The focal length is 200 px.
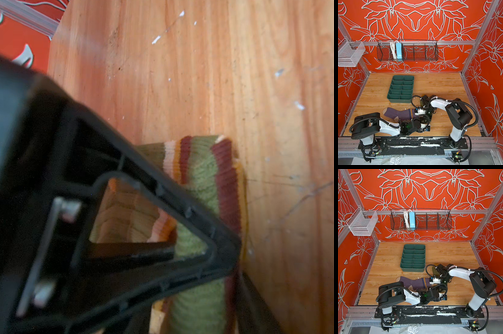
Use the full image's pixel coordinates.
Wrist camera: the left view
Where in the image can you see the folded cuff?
(198, 315)

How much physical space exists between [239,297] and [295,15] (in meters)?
0.120

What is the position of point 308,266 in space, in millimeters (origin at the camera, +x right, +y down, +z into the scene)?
(55, 36, 72)

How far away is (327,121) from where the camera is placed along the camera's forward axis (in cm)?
7.2

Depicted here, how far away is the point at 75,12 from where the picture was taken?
1.444 ft

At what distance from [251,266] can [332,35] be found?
0.320 feet

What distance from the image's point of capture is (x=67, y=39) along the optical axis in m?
0.460

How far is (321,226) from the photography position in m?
0.070

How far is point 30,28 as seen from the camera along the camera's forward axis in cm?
64.3

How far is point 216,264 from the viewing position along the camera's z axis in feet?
0.273

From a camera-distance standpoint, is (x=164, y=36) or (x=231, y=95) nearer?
(x=231, y=95)

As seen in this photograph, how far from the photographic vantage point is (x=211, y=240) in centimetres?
7.9

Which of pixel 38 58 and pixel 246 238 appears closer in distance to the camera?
pixel 246 238

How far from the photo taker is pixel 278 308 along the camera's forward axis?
0.079 metres

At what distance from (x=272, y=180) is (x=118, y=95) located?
0.187 meters

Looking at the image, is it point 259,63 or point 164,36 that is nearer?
point 259,63

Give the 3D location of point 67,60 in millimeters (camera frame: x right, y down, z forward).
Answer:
(-199, -202, 443)
